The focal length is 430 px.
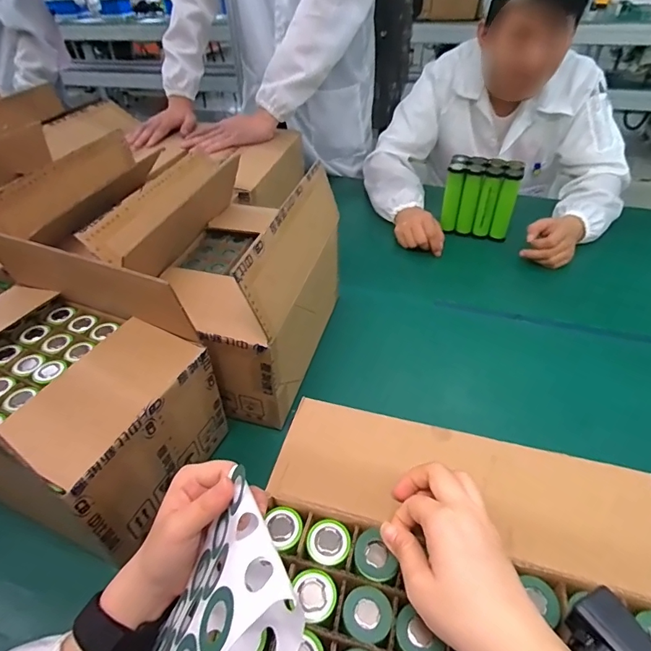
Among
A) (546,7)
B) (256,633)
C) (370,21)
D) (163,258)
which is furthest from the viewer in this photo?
(370,21)

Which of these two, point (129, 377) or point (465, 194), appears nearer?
point (129, 377)

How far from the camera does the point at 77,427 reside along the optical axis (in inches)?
17.35

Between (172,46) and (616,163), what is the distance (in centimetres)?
98.4

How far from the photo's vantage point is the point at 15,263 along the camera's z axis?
20.90 inches

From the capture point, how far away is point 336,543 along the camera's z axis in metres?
0.323

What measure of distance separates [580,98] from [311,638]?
3.749ft

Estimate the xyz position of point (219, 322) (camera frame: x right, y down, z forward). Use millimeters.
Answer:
(-123, -3, 502)

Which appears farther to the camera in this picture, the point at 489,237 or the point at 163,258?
the point at 489,237

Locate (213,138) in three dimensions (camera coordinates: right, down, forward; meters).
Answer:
(-0.222, -0.372, 0.861)

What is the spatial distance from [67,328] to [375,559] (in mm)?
419

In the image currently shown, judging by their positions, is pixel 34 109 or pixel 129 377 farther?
pixel 34 109

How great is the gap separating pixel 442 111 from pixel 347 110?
0.226m

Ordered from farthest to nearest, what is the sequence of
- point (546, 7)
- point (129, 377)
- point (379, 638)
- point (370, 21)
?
point (370, 21)
point (546, 7)
point (129, 377)
point (379, 638)

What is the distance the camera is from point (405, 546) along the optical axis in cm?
28.6

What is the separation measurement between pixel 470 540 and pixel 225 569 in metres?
0.145

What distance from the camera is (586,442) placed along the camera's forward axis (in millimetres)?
580

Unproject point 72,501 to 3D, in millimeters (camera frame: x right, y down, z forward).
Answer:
(-205, 143, 352)

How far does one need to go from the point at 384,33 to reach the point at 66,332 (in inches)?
57.57

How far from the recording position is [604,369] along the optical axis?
0.635 metres

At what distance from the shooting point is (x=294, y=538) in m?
0.324

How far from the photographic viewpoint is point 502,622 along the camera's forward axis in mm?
234

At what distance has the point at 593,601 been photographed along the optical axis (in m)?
0.259
